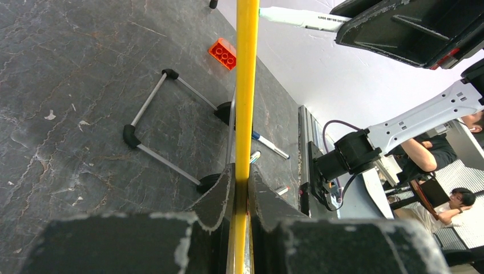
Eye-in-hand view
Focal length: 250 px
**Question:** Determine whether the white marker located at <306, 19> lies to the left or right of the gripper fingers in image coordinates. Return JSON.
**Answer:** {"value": "right"}

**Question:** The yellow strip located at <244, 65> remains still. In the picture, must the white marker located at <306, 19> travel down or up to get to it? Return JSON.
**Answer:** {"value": "down"}

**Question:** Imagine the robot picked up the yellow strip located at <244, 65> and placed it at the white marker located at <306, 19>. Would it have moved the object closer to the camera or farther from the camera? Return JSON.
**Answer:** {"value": "farther"}

